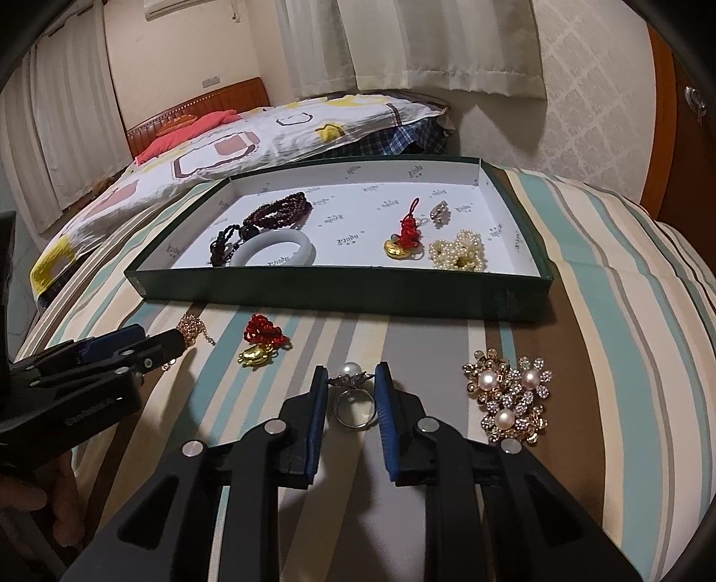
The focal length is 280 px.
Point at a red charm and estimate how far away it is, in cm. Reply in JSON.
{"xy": [259, 330], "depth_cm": 15.0}
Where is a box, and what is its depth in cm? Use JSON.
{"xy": [361, 198], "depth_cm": 27.5}
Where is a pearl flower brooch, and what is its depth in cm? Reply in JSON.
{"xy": [503, 388], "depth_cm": 10.5}
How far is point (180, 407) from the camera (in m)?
0.13
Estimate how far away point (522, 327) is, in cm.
13.8
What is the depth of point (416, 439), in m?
0.07
